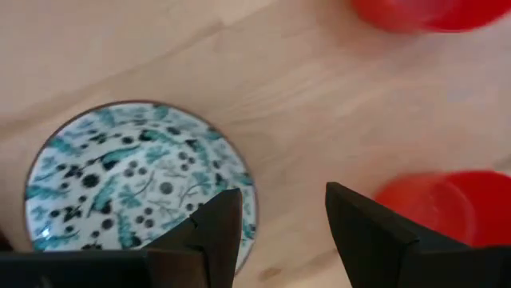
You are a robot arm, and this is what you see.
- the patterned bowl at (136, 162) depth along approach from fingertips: 7.5 cm.
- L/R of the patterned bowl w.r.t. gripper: Left.
